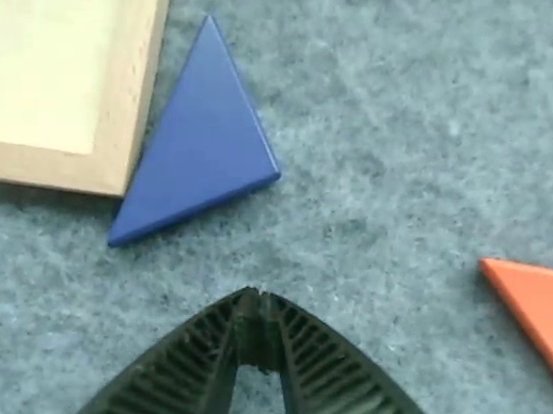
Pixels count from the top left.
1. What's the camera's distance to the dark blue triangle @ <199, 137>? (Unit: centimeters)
Approx. 12.4 cm
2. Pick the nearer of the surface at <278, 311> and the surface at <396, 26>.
The surface at <278, 311>
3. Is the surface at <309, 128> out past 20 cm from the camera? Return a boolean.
False
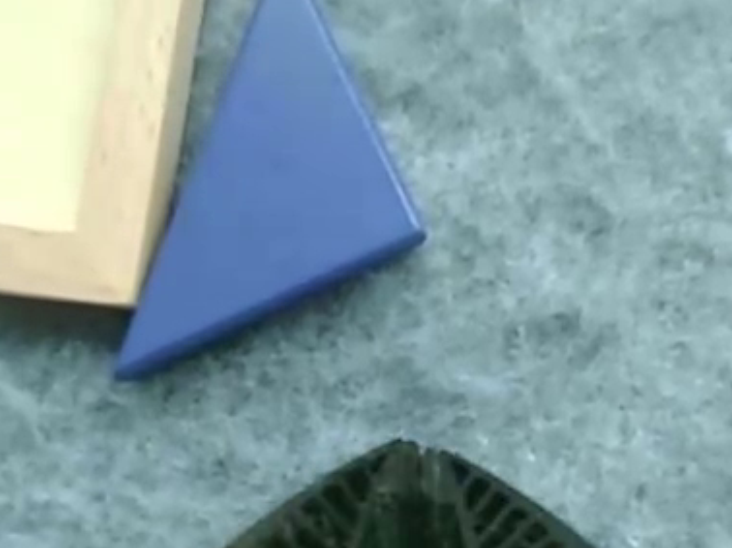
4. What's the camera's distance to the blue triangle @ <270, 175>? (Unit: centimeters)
Approx. 12.7 cm
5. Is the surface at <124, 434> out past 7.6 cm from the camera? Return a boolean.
True
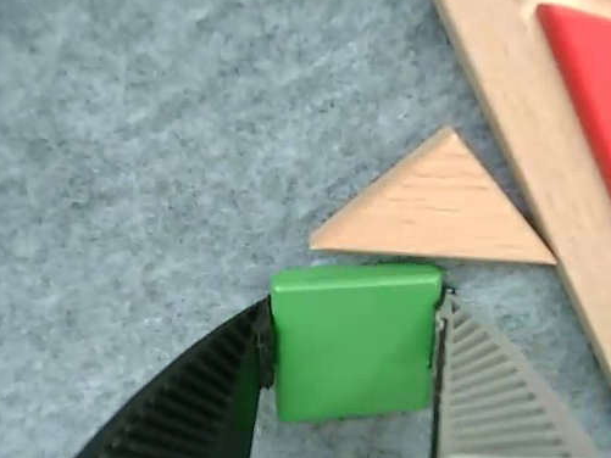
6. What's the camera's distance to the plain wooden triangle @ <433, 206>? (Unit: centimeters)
Approx. 10.1 cm
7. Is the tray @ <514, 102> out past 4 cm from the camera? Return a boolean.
True
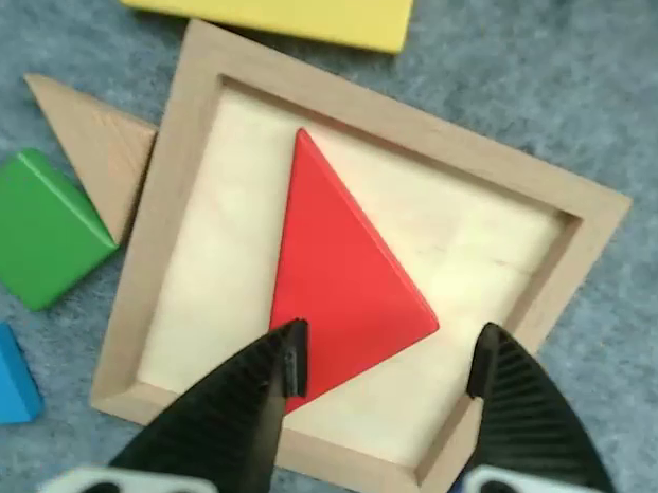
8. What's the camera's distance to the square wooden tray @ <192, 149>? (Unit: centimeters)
Approx. 12.5 cm
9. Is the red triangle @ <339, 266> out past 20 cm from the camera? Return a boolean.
False
